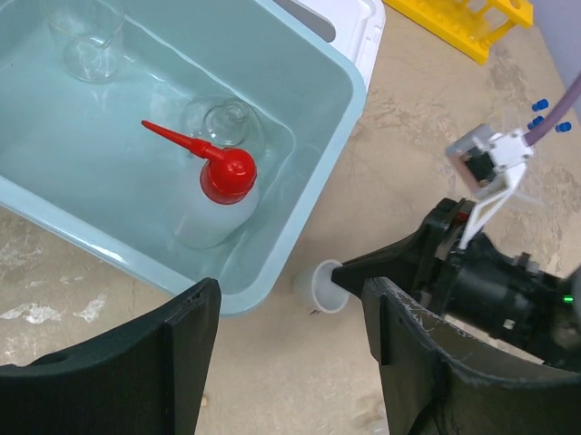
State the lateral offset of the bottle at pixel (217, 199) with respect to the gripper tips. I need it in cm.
5.9 cm to the left
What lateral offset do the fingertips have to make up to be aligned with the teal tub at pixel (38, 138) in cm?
23.0 cm to the left
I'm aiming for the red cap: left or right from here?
Left
